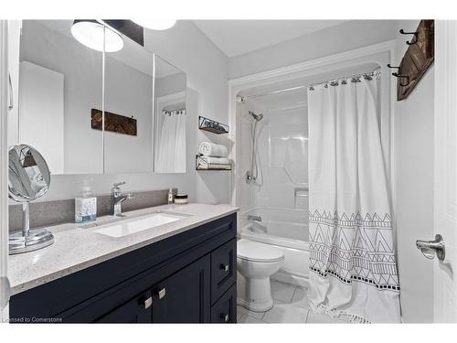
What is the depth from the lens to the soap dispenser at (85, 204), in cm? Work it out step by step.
Edge pixels: (86, 186), (85, 223)
True size across the view: about 17.7 cm
Size in pixels = sqrt((86 - 85)^2 + (223 - 186)^2) = 37 px
Focal length: about 210 px
Depth = focal length * true size / size in pixels = 210 * 17.7 / 37 = 100.5 cm
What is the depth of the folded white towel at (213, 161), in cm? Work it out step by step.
Edge pixels: (201, 159), (229, 160)
True size across the view: about 24.6 cm
Size in pixels = sqrt((229 - 201)^2 + (160 - 159)^2) = 28 px
Depth = focal length * true size / size in pixels = 210 * 24.6 / 28 = 184.5 cm
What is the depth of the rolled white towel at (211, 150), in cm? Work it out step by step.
Edge pixels: (198, 147), (228, 152)
True size across the view: about 27.1 cm
Size in pixels = sqrt((228 - 198)^2 + (152 - 147)^2) = 30 px
Depth = focal length * true size / size in pixels = 210 * 27.1 / 30 = 189.7 cm
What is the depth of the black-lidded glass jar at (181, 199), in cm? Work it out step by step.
Edge pixels: (173, 198), (188, 198)
True size across the view: about 11.5 cm
Size in pixels = 188 - 173 = 15 px
Depth = focal length * true size / size in pixels = 210 * 11.5 / 15 = 161.0 cm
